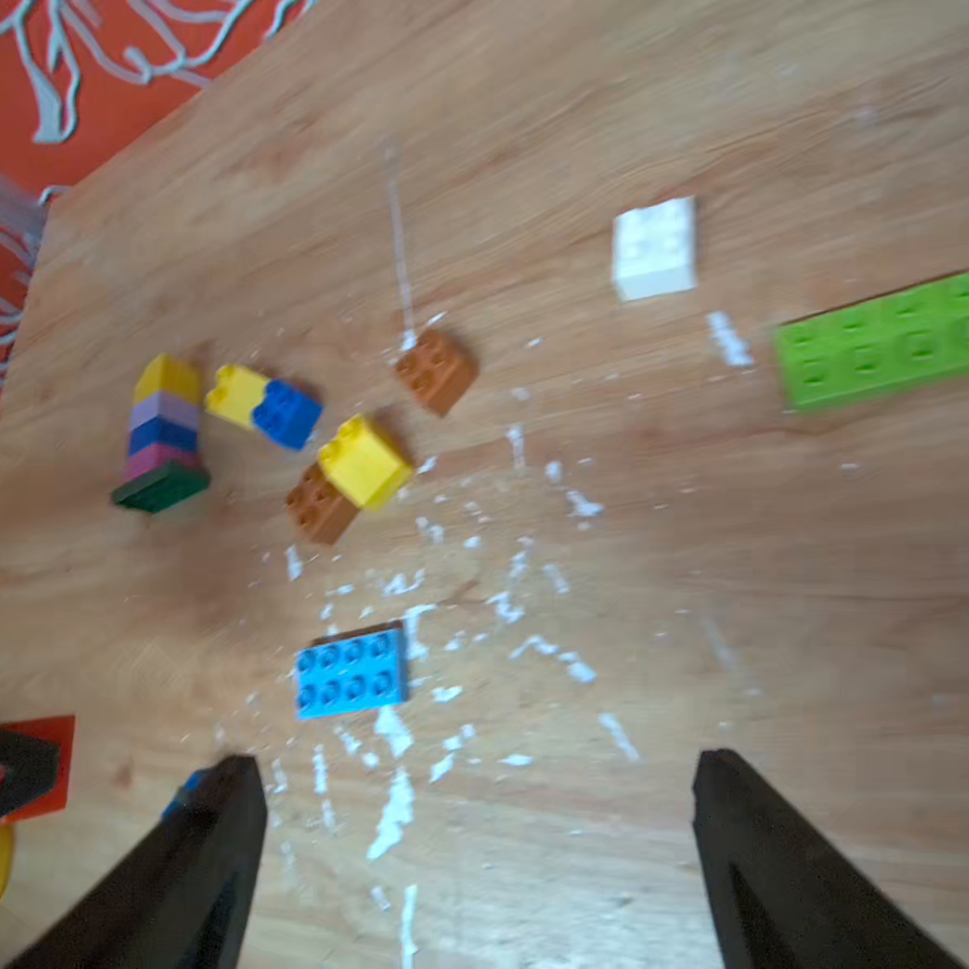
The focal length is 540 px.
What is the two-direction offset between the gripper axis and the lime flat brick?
Slide 0.146 meters right and 0.041 meters up.

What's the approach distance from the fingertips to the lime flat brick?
The lime flat brick: 0.131 meters.

